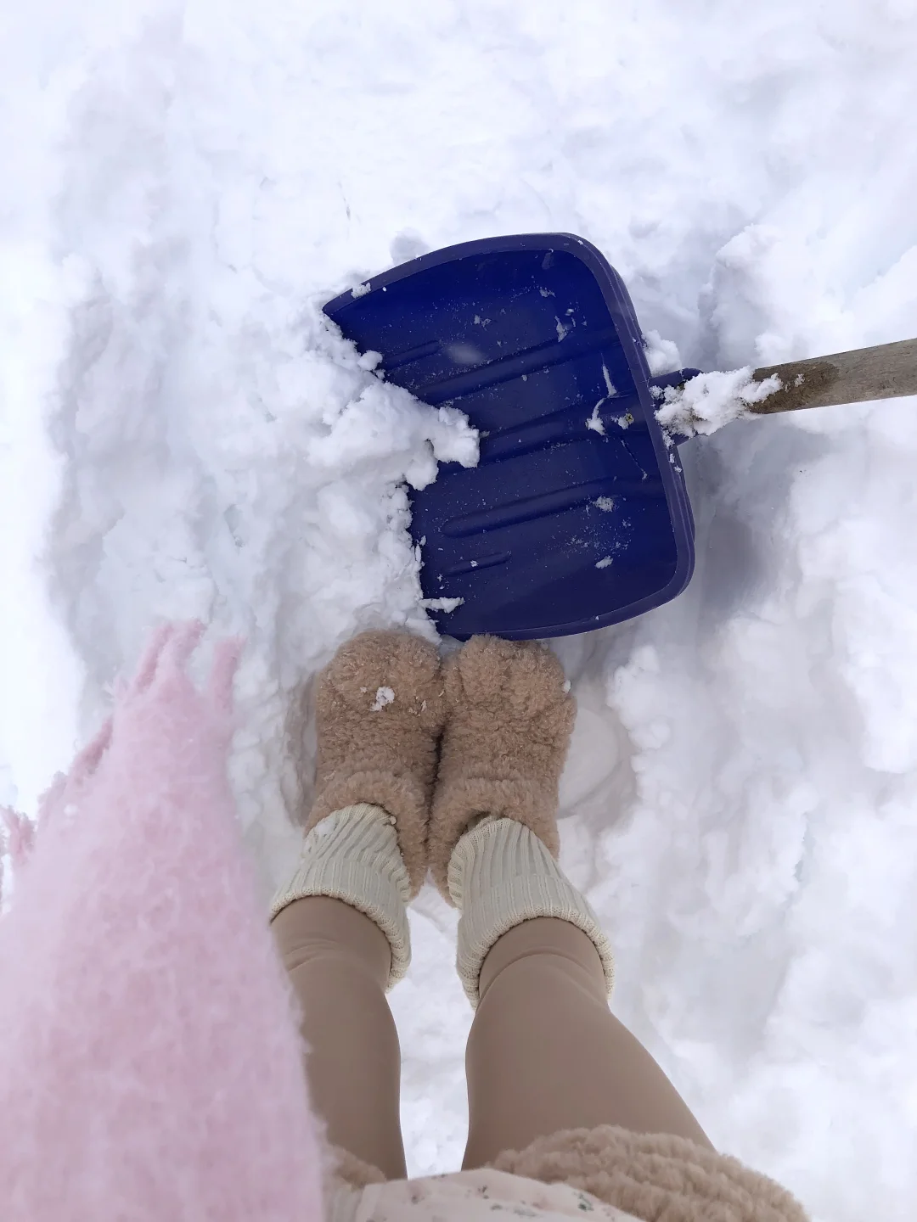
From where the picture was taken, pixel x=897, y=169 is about 89.8 cm away.
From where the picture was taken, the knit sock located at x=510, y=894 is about 84.3 cm away.
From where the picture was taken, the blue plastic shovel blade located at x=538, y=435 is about 92.0 cm away.
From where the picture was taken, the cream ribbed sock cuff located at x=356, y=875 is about 85.3 cm away.
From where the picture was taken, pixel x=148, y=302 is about 90.6 cm away.
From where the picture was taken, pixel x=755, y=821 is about 93.0 cm away.
